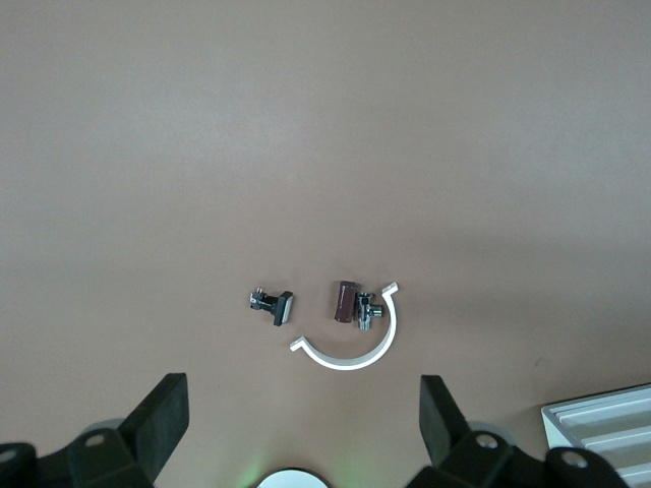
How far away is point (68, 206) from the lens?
63.2cm

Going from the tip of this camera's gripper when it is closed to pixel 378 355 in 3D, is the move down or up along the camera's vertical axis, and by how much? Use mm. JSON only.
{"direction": "down", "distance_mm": 110}

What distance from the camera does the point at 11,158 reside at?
0.622 meters

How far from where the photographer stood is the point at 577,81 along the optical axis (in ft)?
1.838

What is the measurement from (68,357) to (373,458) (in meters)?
0.562

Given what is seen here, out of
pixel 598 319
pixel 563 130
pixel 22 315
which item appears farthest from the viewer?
pixel 22 315

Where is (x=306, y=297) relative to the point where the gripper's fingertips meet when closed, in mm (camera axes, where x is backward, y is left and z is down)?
(-476, 25, 17)

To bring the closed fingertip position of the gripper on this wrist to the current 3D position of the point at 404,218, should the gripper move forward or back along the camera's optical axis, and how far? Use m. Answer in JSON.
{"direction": "forward", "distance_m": 0.444}

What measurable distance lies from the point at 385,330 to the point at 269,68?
0.443 meters

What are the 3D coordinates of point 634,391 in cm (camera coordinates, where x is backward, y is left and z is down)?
(-62.9, -49.1, 23.1)

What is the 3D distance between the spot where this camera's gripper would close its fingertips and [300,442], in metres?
0.596

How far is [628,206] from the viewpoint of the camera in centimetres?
58.9

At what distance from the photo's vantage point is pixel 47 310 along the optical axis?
0.667 meters

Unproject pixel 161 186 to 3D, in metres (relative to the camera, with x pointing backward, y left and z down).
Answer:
(-0.619, 0.264, -0.097)

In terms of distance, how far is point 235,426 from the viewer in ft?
2.262

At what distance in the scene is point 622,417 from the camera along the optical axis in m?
0.623

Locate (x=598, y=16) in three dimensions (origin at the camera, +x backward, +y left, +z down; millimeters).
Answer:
(-544, -375, -322)

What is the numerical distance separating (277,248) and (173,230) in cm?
17.0

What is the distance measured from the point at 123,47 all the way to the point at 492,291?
0.677 metres

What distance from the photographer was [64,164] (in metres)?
0.620

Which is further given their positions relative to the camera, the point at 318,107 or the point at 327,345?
the point at 327,345

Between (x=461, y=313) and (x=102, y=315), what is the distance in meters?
0.598

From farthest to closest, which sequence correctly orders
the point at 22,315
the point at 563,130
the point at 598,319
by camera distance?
the point at 22,315
the point at 598,319
the point at 563,130

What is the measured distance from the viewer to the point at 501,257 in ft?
2.008

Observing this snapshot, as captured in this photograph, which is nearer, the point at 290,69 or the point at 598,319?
the point at 290,69

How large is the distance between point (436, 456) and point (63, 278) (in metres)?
0.715

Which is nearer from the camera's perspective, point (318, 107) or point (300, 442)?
point (318, 107)
